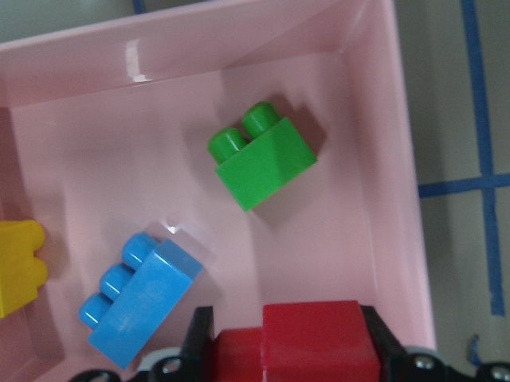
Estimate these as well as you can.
Report fingertip-to-green block @ (264, 163) range. In cm, please. No need to be exact. Say it as you would aloud. -> Twelve centimetres.
from the fingertips, is the red block @ (310, 339) under 2 centimetres away -> Nope.
